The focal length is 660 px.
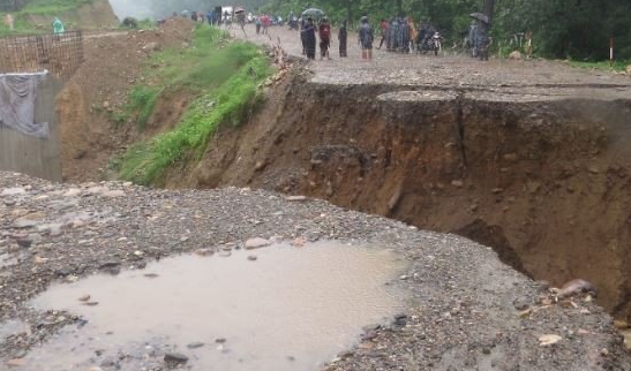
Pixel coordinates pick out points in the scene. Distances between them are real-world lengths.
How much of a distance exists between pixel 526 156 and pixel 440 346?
219 inches

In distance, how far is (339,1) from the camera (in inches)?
1485

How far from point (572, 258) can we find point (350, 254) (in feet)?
13.7

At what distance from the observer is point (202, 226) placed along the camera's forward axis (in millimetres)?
7826

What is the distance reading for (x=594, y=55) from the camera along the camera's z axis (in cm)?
1792

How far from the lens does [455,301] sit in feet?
18.6

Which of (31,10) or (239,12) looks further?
(31,10)

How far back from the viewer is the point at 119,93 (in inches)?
852

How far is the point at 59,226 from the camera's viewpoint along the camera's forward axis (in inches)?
313

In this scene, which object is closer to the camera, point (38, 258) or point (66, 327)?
point (66, 327)

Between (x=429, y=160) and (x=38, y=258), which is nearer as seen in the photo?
(x=38, y=258)

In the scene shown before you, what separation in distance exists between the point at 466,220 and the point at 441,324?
4.78 meters

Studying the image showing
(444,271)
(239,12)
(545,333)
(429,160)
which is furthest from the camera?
(239,12)

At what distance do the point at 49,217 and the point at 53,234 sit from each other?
75 cm

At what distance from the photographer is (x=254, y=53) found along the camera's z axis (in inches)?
781

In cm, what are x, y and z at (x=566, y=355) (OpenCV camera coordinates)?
(188, 128, 489)

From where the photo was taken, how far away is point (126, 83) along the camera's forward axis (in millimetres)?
22137

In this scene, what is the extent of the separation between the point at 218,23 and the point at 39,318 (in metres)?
31.4

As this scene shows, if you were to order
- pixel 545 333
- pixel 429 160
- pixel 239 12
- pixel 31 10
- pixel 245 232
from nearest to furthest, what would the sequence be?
pixel 545 333 → pixel 245 232 → pixel 429 160 → pixel 239 12 → pixel 31 10

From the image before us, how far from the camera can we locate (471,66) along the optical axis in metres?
14.3

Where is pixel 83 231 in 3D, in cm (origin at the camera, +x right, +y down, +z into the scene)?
(-260, 51, 777)

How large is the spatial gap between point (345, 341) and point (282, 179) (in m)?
6.77

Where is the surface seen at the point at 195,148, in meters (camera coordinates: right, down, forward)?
(-2.68, -0.85, 15.18)
